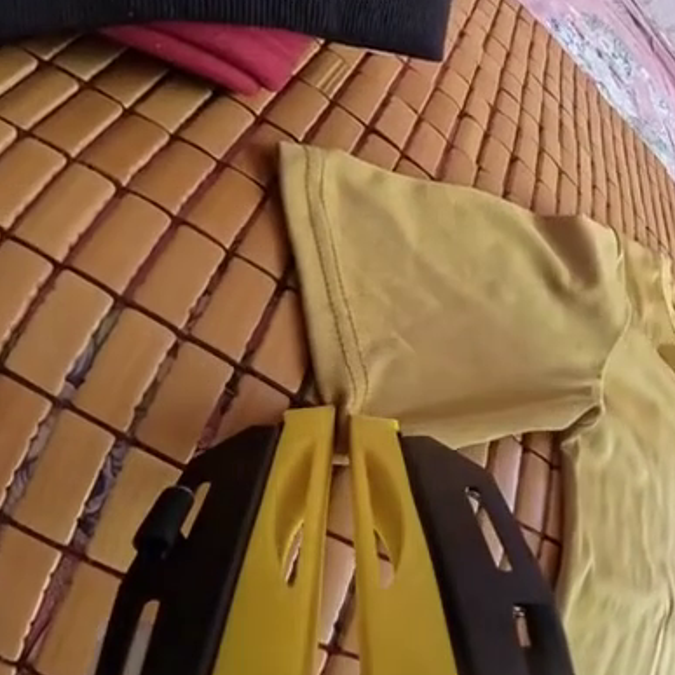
Q1. From where the camera is, is the spot at pixel 115,109 the more distant one compared to the spot at pixel 632,211?
A1. No.

Q2. i need the depth for the spot at pixel 419,311
A2. 20.6cm.

Q3. The spot at pixel 107,40 and the spot at pixel 274,660: which is further from the camera?
A3. The spot at pixel 107,40.

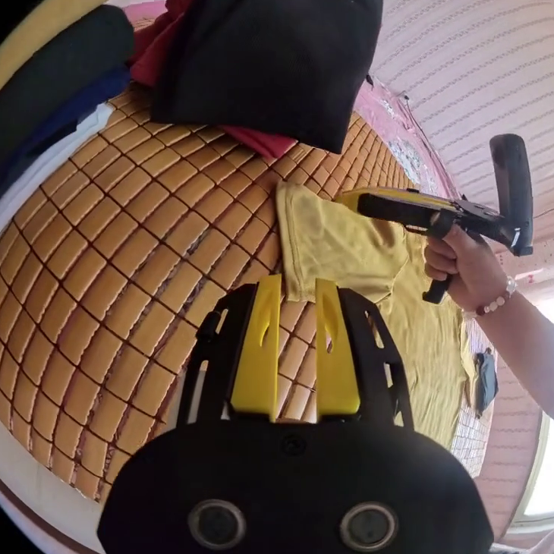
Q4. From where the camera is, is the spot at pixel 163,276 the more distant one compared to the spot at pixel 235,197?
A4. No.

Q5. i need the depth for the spot at pixel 123,354
A5. 12.1cm.

Q6. The spot at pixel 283,355 and the spot at pixel 453,398: which is further from the camera?
A6. The spot at pixel 453,398.

